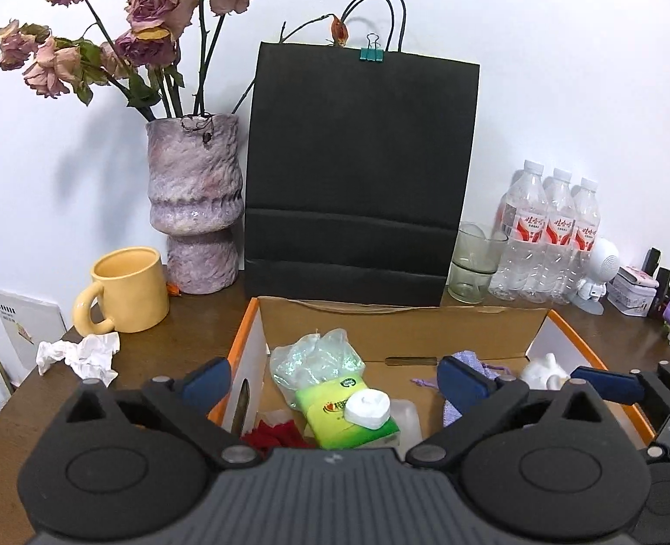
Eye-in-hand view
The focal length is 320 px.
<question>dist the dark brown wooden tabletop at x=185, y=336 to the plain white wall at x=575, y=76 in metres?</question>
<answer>A string stretched from the dark brown wooden tabletop at x=185, y=336 to the plain white wall at x=575, y=76 would measure 0.712 metres.</answer>
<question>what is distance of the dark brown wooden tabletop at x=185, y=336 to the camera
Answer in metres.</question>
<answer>The dark brown wooden tabletop at x=185, y=336 has a depth from the camera of 0.348 metres.</answer>
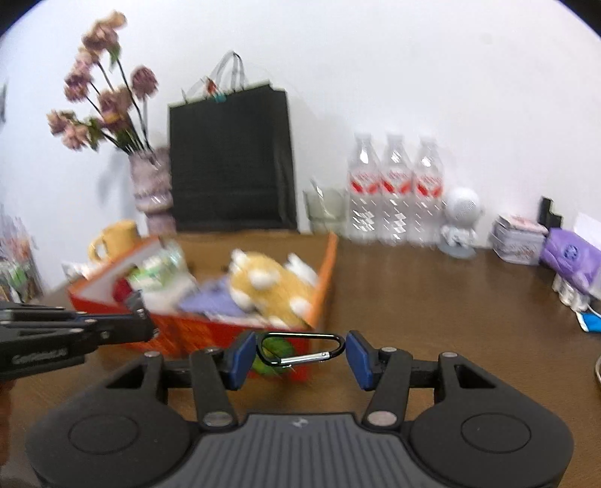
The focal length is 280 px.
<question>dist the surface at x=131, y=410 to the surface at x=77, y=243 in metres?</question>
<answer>A string stretched from the surface at x=131, y=410 to the surface at x=77, y=243 would measure 1.277 metres.</answer>
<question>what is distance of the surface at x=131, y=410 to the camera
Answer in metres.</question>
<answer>The surface at x=131, y=410 has a depth from the camera of 0.052 metres.</answer>
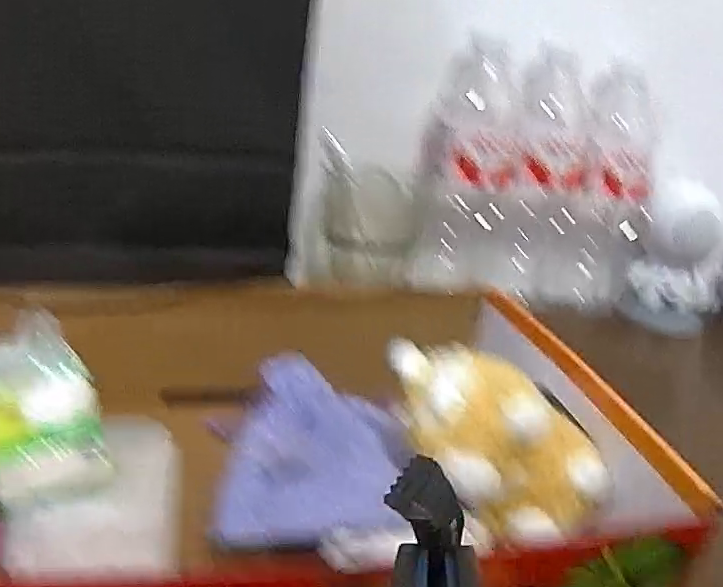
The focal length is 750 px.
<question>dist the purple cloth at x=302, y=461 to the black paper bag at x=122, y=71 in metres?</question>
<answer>A string stretched from the purple cloth at x=302, y=461 to the black paper bag at x=122, y=71 would measure 0.284 metres.</answer>
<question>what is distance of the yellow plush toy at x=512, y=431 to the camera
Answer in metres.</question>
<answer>The yellow plush toy at x=512, y=431 has a depth from the camera of 0.274 metres.</answer>
